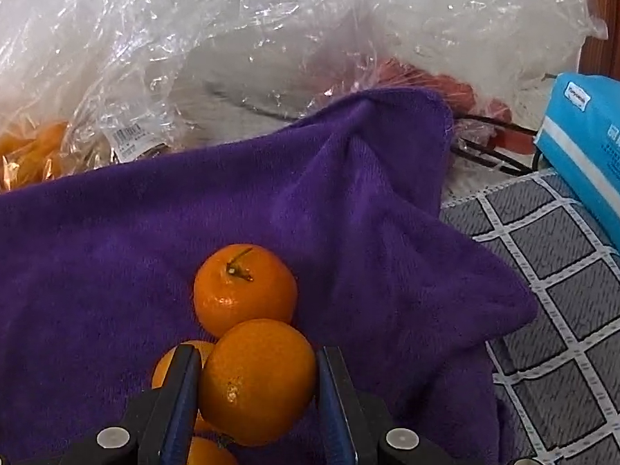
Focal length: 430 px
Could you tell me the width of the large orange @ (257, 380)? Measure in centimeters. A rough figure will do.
3 centimeters

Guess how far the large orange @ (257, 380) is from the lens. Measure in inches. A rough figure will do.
4 inches

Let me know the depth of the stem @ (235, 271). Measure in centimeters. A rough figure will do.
16 centimeters

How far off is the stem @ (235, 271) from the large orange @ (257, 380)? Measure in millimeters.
66 millimeters

